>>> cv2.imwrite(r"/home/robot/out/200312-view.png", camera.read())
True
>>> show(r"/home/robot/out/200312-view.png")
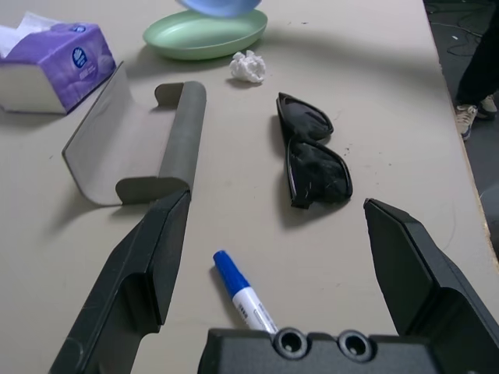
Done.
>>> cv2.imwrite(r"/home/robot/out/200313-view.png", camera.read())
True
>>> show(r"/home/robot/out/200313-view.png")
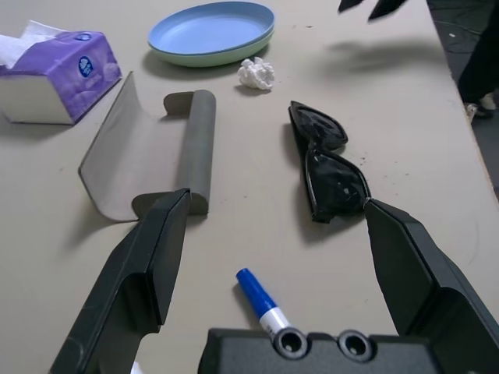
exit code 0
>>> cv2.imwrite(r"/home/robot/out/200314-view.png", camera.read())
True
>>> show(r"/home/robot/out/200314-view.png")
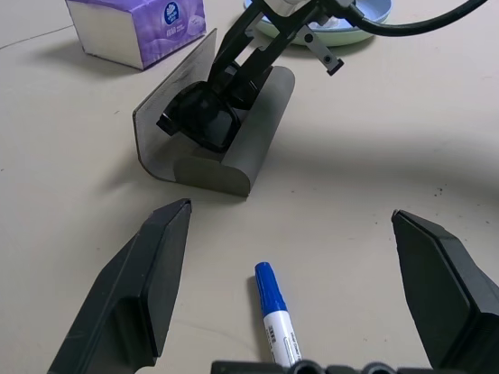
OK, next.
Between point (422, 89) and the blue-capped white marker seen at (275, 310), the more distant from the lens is point (422, 89).
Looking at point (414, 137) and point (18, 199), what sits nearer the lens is point (18, 199).
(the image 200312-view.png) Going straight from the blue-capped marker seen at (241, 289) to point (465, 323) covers 12.5 centimeters.
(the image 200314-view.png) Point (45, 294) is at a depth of 20.9 centimeters.
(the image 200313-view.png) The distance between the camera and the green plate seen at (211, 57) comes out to 40.4 centimeters.
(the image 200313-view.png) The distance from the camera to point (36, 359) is 18.2 centimeters.
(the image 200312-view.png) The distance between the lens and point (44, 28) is 38.1 centimeters.
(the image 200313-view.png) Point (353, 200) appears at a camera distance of 23.3 centimeters.
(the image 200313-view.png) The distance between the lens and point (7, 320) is 20.0 centimeters.
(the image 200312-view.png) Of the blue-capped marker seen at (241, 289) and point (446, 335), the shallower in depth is point (446, 335).
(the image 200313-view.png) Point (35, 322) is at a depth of 19.8 centimeters.
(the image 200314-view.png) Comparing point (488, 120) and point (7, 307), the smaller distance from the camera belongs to point (7, 307).
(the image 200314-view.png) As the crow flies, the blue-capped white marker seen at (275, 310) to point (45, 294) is 13.5 centimeters.
